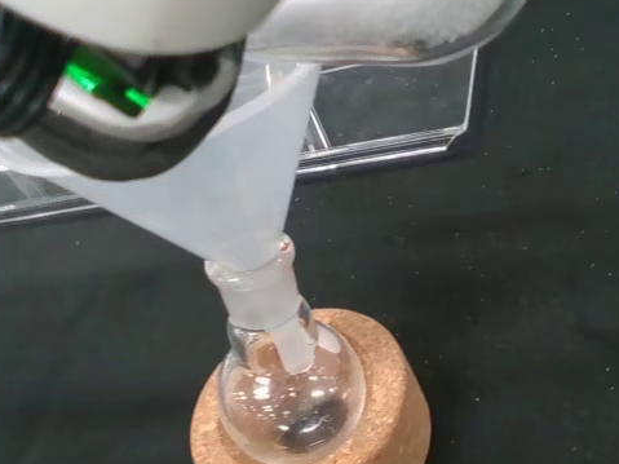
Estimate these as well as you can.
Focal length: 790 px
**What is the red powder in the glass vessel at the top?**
The powder is white, not red, and I can't tell what it is.

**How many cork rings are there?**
There is one cork ring.

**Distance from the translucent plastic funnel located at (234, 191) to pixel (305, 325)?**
About 0.069 m

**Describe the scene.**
A translucent funnel sits in the neck of a round-bottom glass flask, which rests on a cork ring on a dark surface. Above it is a clear glass vessel holding white powder, next to a rounded part with green lights. A clear, flat-edged item lies behind the funnel.

